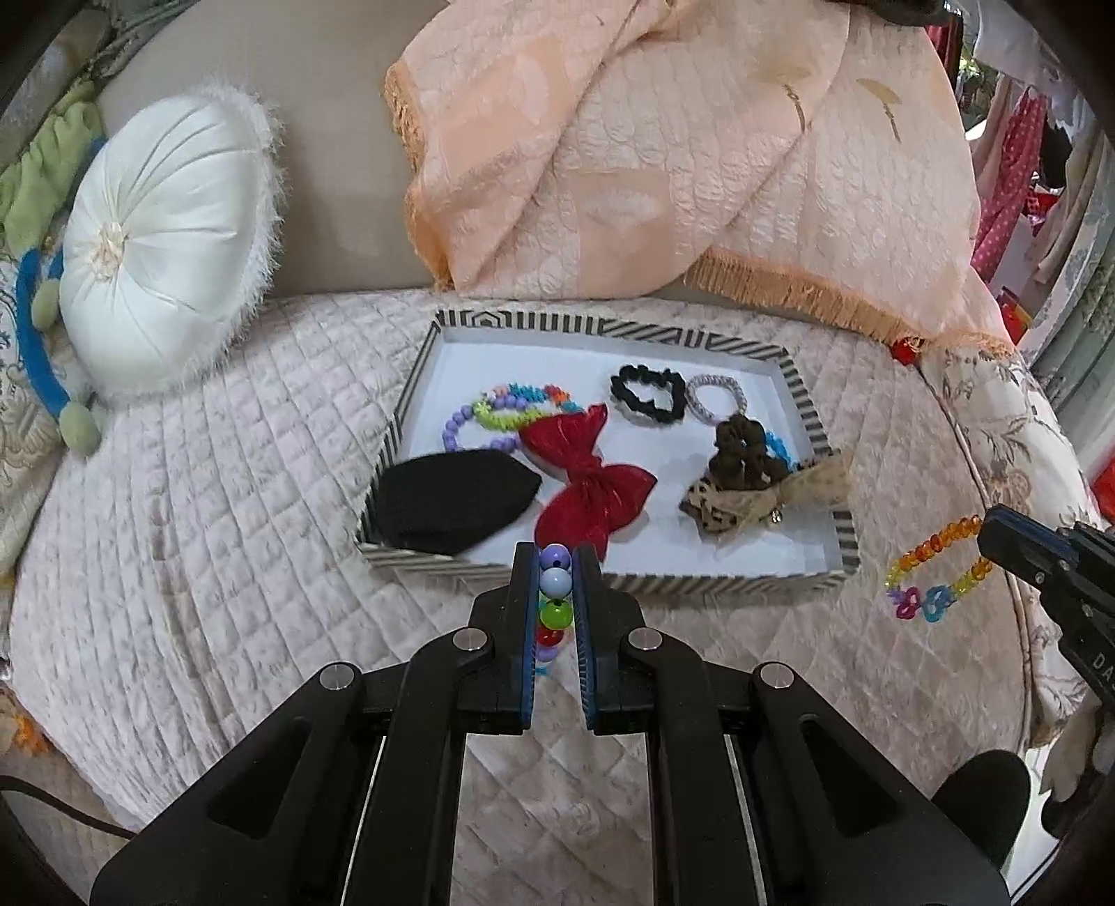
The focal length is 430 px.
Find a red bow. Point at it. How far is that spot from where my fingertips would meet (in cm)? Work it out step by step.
Where the fingertips would meet: pixel (551, 569), depth: about 13.1 cm
Red bow: pixel (601, 498), depth: about 26.9 cm
Forward = object depth - fingertip depth = 26.9 - 13.1 = 13.8 cm
Right of the fingertips: about 3.1 cm
Down from the fingertips: about -0.9 cm
Straight-line distance = sqrt(forward^2 + right^2 + down^2) = sqrt(13.8^2 + 3.1^2 + (-0.9)^2) = 14.2 cm
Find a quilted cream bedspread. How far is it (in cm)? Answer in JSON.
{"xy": [191, 571], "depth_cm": 23.5}
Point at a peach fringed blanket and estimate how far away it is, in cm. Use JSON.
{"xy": [775, 152], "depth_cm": 29.8}
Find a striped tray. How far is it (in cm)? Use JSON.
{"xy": [470, 353], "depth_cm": 37.4}
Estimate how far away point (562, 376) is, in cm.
36.1
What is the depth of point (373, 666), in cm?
21.7
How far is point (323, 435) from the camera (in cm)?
32.0
